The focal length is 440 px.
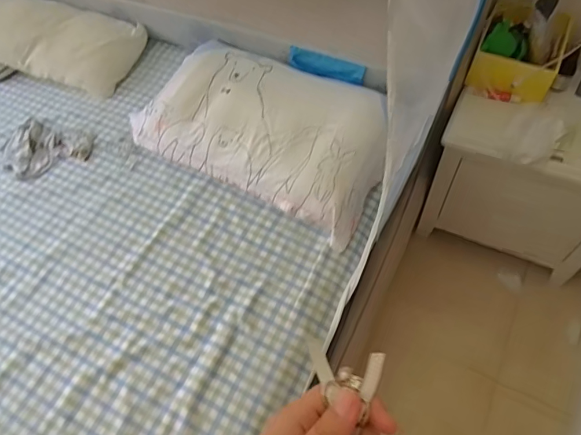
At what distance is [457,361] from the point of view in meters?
1.41

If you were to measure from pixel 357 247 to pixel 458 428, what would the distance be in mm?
756

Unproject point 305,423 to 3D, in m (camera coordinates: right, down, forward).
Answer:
(0.008, 0.115, 0.249)

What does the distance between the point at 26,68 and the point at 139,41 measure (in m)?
0.33

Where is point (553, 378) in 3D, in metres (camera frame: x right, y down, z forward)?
(0.713, 0.436, 1.219)

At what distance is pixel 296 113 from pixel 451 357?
930mm

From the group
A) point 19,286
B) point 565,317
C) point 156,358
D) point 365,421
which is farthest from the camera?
point 565,317

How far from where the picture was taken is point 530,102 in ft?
3.60

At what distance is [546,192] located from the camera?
1.37 metres

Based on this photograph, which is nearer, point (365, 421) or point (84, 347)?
point (365, 421)

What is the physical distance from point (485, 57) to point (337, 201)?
0.52m

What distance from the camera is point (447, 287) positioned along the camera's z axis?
4.830ft

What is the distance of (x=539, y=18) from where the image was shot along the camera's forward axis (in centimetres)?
100.9

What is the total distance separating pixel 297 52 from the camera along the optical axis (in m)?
1.13

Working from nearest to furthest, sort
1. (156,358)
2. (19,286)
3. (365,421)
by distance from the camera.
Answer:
(365,421) < (156,358) < (19,286)

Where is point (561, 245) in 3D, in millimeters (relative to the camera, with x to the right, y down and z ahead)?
(818, 85, 1356)

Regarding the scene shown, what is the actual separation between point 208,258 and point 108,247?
240 millimetres

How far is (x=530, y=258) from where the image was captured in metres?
1.41

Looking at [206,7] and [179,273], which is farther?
[206,7]

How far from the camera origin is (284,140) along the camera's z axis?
3.346ft

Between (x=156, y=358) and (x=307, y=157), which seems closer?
(x=156, y=358)

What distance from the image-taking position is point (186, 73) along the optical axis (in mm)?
1139

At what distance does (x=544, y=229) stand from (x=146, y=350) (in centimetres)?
121.3
